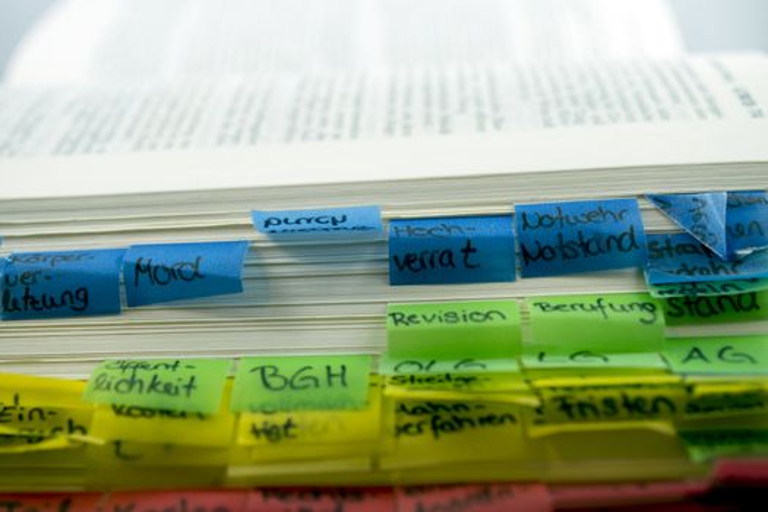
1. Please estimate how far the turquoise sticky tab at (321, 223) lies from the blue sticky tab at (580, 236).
My estimate is 2.5 centimetres.
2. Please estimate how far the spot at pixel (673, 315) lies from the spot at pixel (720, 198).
My estimate is 1.2 centimetres.
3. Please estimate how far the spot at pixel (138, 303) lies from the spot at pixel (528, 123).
My estimate is 4.5 centimetres.
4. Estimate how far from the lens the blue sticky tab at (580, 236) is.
11.2 centimetres.
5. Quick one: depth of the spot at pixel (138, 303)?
The spot at pixel (138, 303) sits about 11.4 centimetres away.
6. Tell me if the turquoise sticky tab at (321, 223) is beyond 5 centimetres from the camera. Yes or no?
yes
